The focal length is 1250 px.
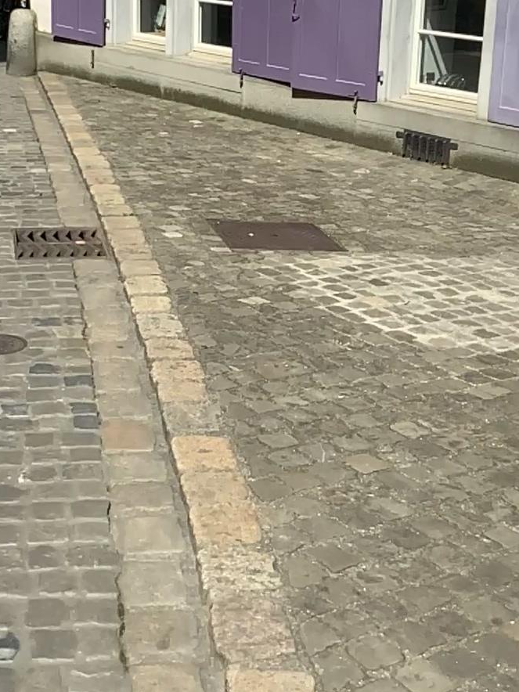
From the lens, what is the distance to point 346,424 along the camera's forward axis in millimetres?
3414

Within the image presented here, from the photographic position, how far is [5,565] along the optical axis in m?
2.65

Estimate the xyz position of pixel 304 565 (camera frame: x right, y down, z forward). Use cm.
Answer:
(9, 45, 267)

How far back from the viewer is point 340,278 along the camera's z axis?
4855 millimetres

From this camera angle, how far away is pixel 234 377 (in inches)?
146

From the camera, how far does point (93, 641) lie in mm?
2408

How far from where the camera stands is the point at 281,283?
473 cm

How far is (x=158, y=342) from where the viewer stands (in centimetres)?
403

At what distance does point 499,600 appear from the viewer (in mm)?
2628

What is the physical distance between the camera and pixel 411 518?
115 inches
